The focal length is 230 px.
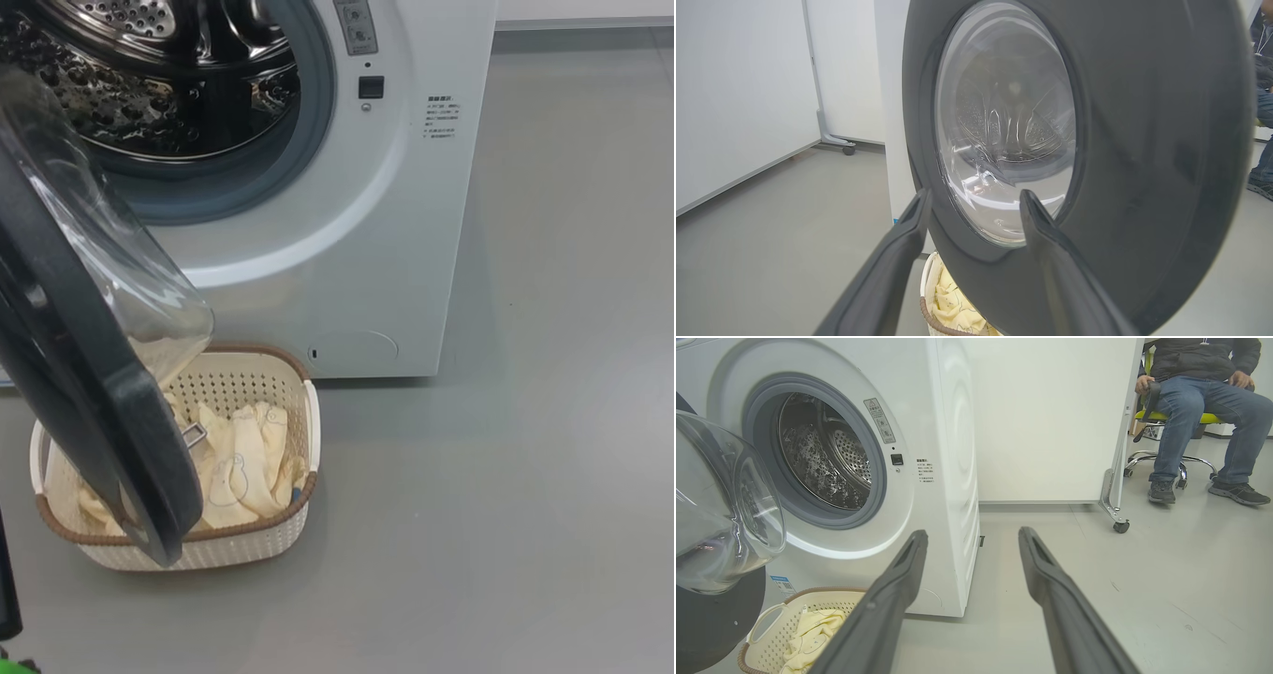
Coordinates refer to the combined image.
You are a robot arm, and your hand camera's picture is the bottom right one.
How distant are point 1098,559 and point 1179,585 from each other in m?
0.236

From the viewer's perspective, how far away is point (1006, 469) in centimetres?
106.2

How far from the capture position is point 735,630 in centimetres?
33.9

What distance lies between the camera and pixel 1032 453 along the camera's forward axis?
40.18 inches

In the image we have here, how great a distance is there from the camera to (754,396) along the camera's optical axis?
0.422m

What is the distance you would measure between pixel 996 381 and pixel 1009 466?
1.140 feet

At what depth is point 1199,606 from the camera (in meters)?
0.622

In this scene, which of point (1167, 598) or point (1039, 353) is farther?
point (1039, 353)

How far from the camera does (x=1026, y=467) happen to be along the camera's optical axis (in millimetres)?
1049

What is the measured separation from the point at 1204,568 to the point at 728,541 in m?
1.221

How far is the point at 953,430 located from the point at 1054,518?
30.32 inches

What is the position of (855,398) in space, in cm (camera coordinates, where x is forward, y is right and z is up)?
(40.7, -20.7, 18.7)

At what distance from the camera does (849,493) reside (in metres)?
0.623

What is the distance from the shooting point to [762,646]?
1.608 feet

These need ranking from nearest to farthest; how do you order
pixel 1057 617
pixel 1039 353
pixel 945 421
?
1. pixel 1057 617
2. pixel 945 421
3. pixel 1039 353

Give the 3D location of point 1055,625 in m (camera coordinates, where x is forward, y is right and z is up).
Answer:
(0.074, 0.026, -0.039)

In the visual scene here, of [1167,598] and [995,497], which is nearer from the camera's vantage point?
[1167,598]

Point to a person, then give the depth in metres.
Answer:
(1203,403), 1.092 metres
